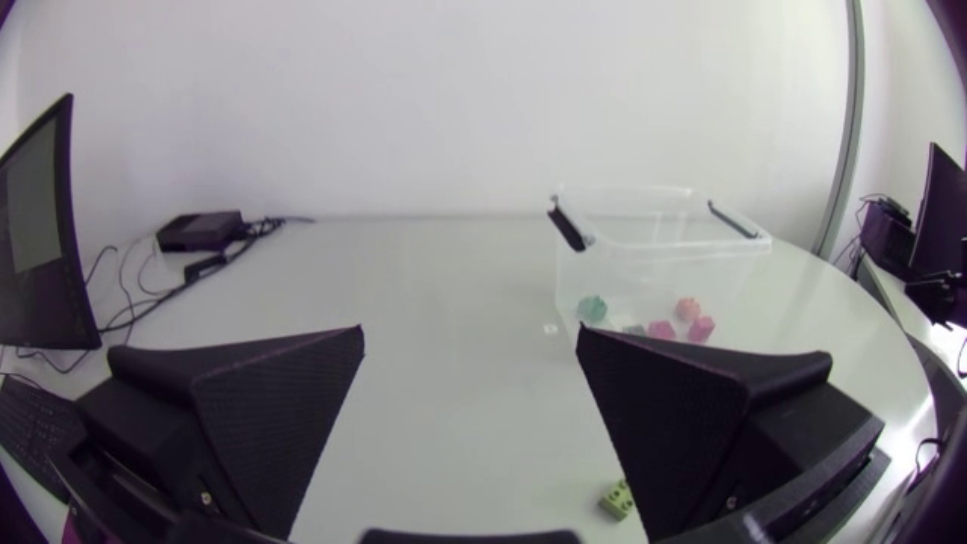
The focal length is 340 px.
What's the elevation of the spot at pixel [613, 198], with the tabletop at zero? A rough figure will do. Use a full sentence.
Measured up from the tabletop, the spot at pixel [613, 198] is at 161 mm.
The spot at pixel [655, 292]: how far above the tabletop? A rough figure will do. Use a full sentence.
The spot at pixel [655, 292] is 113 mm above the tabletop.
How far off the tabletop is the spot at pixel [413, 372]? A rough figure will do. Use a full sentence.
Relative to the tabletop, the height of the spot at pixel [413, 372] is 0 mm.
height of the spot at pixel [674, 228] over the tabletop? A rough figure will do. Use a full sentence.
Measured up from the tabletop, the spot at pixel [674, 228] is at 115 mm.
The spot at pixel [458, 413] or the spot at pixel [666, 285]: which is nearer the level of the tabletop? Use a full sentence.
Of the spot at pixel [458, 413] and the spot at pixel [666, 285], the spot at pixel [458, 413] is lower.
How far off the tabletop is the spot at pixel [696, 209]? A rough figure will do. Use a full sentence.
Measured up from the tabletop, the spot at pixel [696, 209] is at 150 mm.
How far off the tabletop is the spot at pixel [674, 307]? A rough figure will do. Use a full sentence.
Relative to the tabletop, the height of the spot at pixel [674, 307] is 85 mm.
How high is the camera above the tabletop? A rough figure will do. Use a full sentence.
The lens's height over the tabletop is 316 mm.
